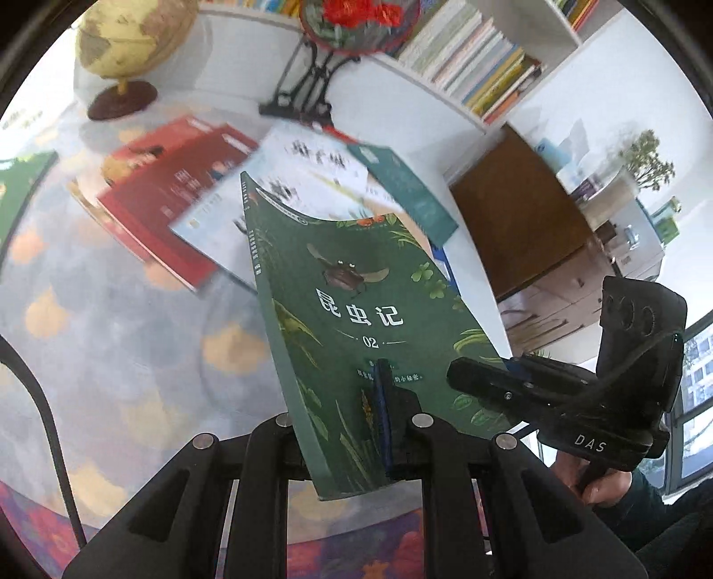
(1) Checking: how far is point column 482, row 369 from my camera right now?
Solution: Depth: 141 mm.
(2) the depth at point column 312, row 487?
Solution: It's roughly 184 mm from the lens.
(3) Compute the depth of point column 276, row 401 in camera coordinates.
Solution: Roughly 208 mm from the viewpoint.
